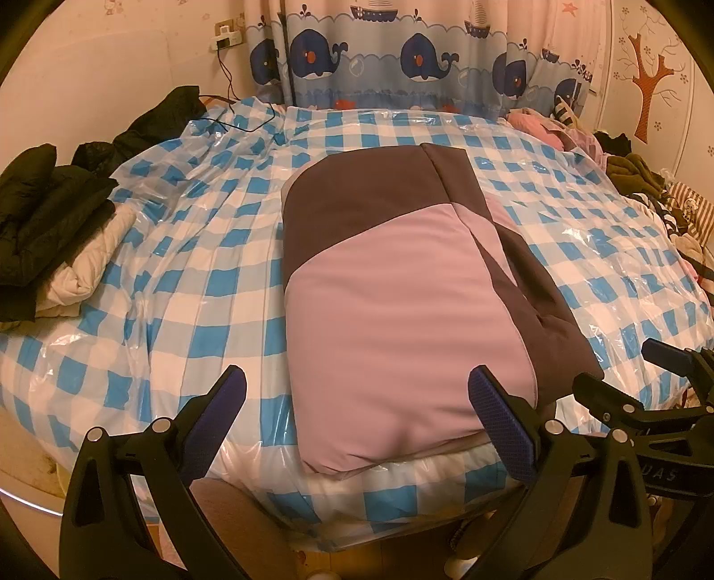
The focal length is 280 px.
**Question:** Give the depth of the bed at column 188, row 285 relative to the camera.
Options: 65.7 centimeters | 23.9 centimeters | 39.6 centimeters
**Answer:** 39.6 centimeters

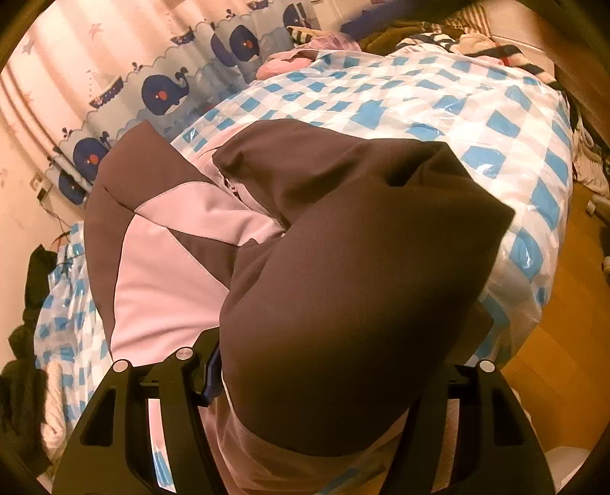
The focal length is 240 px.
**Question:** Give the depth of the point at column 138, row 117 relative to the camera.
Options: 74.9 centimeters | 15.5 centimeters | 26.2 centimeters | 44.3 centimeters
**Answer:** 74.9 centimeters

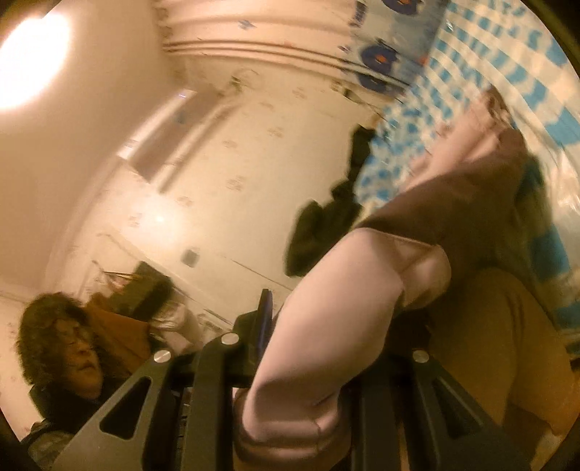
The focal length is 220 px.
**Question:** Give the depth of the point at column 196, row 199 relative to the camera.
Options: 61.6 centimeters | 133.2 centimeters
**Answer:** 133.2 centimeters

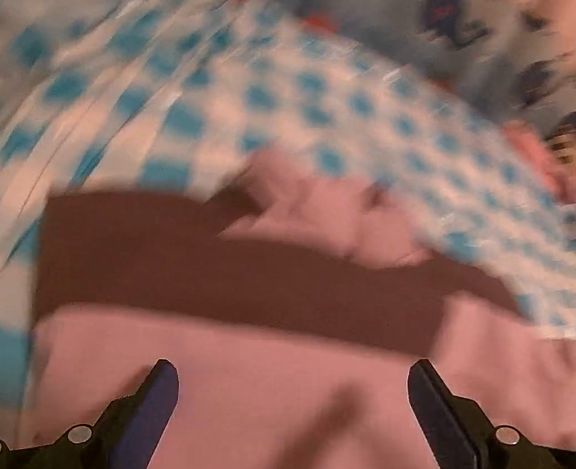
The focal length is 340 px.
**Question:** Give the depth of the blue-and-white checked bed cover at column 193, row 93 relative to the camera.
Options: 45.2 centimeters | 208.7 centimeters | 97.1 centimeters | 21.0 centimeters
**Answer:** 45.2 centimeters

